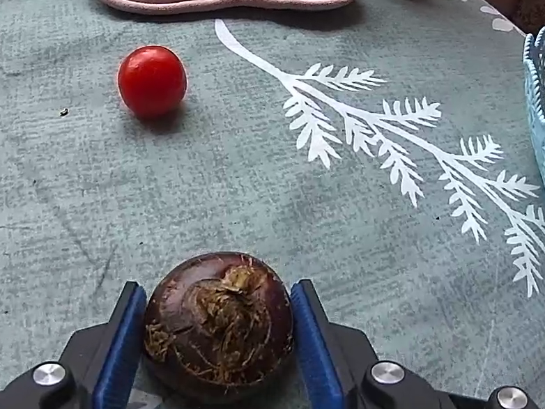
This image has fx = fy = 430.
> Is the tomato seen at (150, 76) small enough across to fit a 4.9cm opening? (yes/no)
Yes.
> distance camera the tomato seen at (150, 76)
Depth: 17cm.
